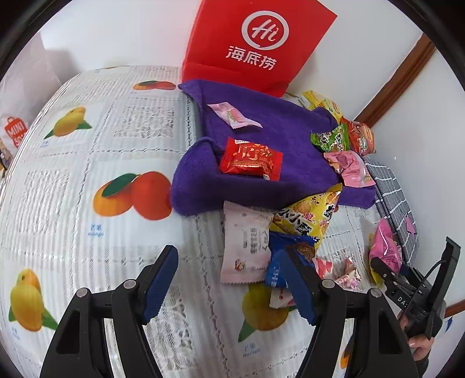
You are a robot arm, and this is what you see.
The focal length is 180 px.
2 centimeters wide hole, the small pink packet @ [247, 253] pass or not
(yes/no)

No

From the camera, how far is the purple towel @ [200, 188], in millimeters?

149 millimeters

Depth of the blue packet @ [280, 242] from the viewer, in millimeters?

172 millimeters

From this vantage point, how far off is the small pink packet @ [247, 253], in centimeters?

15.0 centimeters

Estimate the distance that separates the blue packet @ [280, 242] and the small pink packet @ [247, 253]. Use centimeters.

4.1 centimeters

